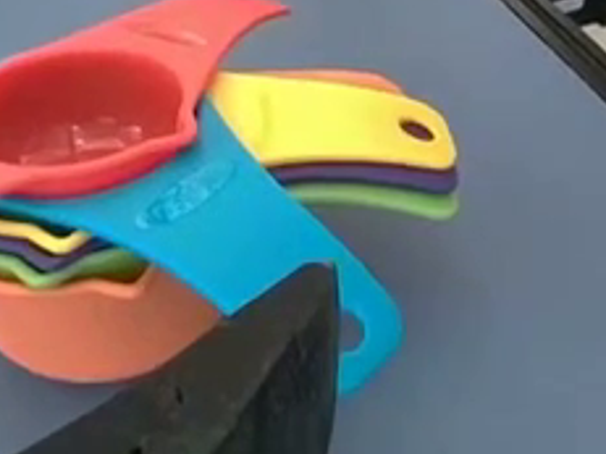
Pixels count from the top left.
How much distance separates the camera from the spot at <250, 203>? Answer: Around 20.2 cm.
Tell me how far it is between the black frame rail at <544, 6> and the spot at <142, 53>. Answer: About 20.3 cm.
What depth would a depth sensor at the camera report for the black frame rail at <544, 6>? Answer: Close to 36.4 cm.
So how far away from us is the spot at <142, 53> in this picture? Answer: Around 23.7 cm.
